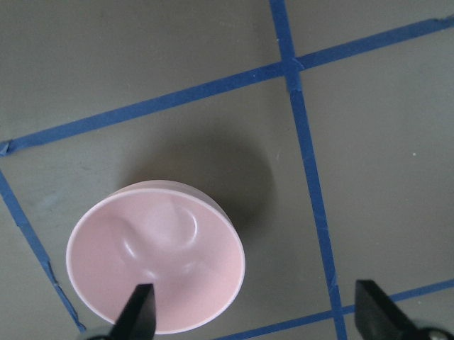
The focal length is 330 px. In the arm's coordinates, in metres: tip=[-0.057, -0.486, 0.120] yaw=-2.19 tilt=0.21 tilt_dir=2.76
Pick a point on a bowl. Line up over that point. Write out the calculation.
Bowl: at (159, 233)
Spot straight below the gripper: (237, 201)
Error right in the picture ≈ -0.065 m
Error up in the picture ≈ -0.026 m
Picture right, in the arm's axes = (cos(yaw), sin(yaw)) = (cos(-2.19), sin(-2.19)) = (-0.580, -0.814)
Picture up, in the arm's axes = (-sin(yaw), cos(yaw)) = (0.814, -0.580)
Move = error right * picture right + error up * picture up = -0.065 * (-0.580, -0.814) + (-0.026) * (0.814, -0.580) = (0.017, 0.068) m
Goal = tip + move = (-0.057, -0.486) + (0.017, 0.068) = (-0.040, -0.418) m
Length of the move = sqrt(0.017^2 + 0.068^2) = 0.070 m
Lined up to begin with (within 0.02 m)? 0.070 >= 0.02, so no
